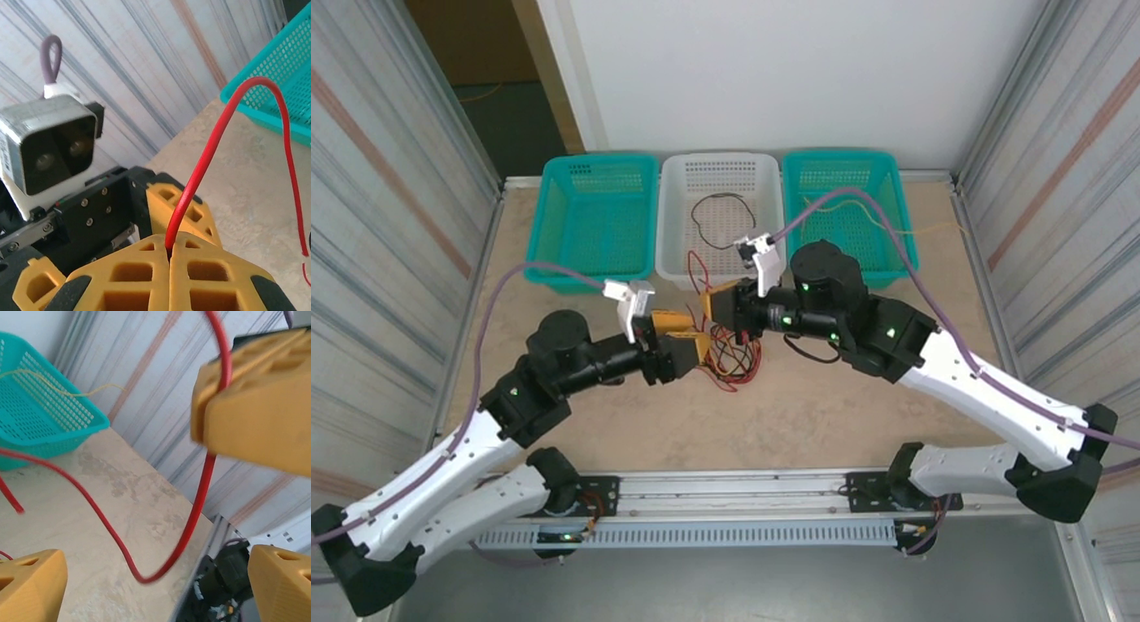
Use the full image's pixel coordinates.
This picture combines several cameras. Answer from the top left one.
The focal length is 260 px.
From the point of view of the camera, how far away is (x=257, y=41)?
0.772 m

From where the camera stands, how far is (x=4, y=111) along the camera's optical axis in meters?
0.117

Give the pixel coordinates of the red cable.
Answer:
(258, 81)

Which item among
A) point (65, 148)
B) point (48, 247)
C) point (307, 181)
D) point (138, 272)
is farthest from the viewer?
point (307, 181)

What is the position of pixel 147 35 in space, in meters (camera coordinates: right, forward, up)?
(-0.020, 0.634, 0.300)

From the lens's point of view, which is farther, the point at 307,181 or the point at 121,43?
the point at 121,43

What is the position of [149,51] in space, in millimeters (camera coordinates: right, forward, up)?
(-14, 653, 268)

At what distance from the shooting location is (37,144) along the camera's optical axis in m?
0.119

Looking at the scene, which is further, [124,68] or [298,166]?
[124,68]

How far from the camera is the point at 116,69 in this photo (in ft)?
2.100

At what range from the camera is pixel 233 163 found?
0.546 m

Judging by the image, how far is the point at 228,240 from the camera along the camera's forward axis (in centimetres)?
45.2

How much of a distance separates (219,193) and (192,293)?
481mm

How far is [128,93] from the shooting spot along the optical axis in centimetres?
67.9

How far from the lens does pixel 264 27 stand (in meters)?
0.761

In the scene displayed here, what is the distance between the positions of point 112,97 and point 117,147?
145 mm

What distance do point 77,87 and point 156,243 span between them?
0.600m

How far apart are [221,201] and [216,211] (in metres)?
0.022
